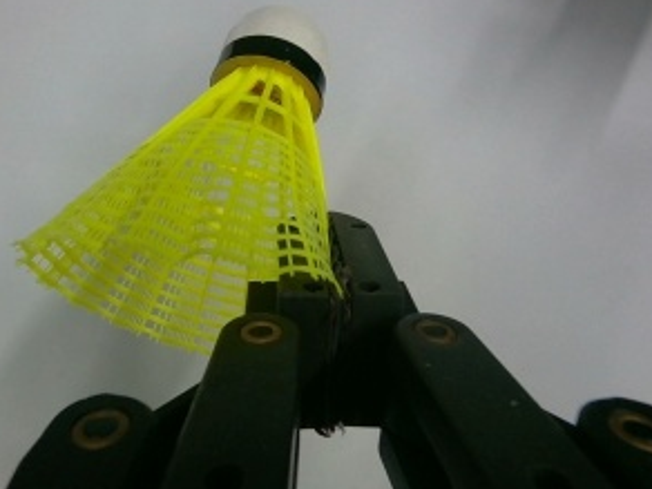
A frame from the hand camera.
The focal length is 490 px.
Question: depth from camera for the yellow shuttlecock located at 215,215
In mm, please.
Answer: 89mm

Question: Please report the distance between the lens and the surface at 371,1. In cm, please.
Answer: 23.2cm

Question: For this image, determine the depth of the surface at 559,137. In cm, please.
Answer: 23.3cm

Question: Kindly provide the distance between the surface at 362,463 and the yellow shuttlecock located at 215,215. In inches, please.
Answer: 5.6in

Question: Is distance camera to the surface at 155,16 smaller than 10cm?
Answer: no

